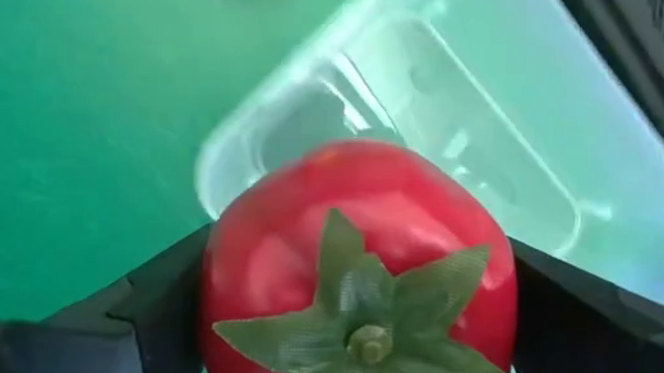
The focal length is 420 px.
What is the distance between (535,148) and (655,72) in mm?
72

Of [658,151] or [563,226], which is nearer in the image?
[658,151]

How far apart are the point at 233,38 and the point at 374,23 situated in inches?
2.91

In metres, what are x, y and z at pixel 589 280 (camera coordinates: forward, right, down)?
(0.078, 0.048, 0.017)

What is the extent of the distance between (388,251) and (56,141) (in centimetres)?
20.9

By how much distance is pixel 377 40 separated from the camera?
0.707 ft

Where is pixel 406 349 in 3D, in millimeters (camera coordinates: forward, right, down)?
(73, 13, 28)

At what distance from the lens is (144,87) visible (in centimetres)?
21.0

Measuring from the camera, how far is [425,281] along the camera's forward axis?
74 millimetres

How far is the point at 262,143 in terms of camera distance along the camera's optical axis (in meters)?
0.221

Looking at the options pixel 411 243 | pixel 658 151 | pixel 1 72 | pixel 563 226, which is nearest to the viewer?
pixel 411 243

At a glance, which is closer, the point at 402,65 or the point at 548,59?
the point at 548,59

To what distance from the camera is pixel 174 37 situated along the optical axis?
207mm

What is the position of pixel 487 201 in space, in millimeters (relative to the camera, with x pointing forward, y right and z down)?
(240, 89, 8)

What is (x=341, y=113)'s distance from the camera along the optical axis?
0.221 meters

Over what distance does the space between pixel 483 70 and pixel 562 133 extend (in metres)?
0.056

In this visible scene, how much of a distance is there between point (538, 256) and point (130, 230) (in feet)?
0.672

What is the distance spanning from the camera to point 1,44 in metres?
0.199

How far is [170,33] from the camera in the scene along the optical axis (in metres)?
0.206

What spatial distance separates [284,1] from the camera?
0.685ft

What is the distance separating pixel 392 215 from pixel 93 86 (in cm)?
19.6

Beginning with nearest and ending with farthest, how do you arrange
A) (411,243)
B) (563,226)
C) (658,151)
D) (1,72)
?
(411,243)
(658,151)
(1,72)
(563,226)
